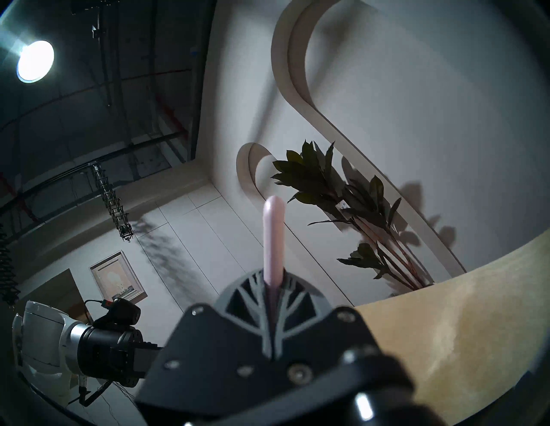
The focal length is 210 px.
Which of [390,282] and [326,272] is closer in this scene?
[390,282]

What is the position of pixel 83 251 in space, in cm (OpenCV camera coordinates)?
(-207.4, 41.4, 199.1)

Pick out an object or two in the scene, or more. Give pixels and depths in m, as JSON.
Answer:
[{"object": "spoon handle", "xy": [274, 238], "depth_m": 0.096}]

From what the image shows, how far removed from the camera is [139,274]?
2.100 meters

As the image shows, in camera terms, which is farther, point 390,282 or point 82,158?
point 82,158

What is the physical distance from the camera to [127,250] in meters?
2.176

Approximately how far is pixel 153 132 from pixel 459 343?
16.463ft

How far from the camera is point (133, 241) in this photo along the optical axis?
2.245m

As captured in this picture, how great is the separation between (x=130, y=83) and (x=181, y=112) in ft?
3.771

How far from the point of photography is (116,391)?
1.525 meters

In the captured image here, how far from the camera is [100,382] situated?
5.196ft

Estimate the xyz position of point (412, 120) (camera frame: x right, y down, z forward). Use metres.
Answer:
(0.843, -0.558, 1.140)

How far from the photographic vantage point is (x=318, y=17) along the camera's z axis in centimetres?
121.3

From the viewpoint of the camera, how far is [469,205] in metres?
1.083

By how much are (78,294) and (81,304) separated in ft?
0.385

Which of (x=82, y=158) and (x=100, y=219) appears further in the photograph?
(x=82, y=158)

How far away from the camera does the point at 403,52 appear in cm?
98.4

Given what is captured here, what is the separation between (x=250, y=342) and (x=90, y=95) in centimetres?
413.9
